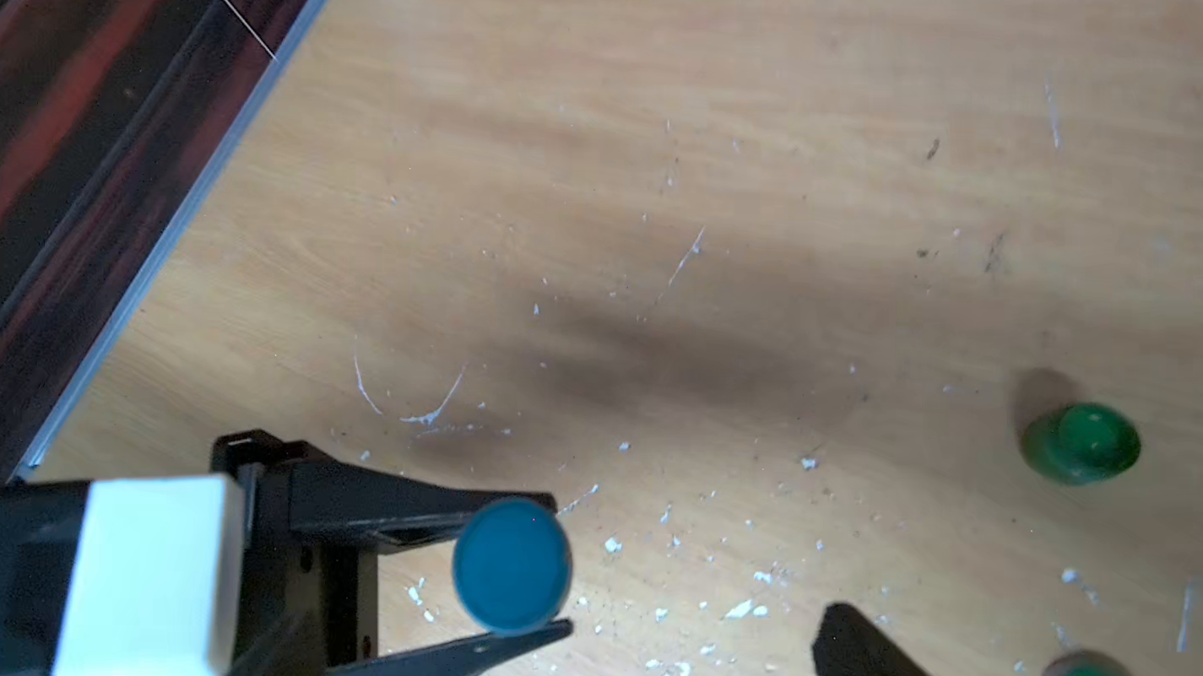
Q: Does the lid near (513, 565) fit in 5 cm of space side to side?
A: Yep
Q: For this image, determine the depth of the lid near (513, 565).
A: 15 cm
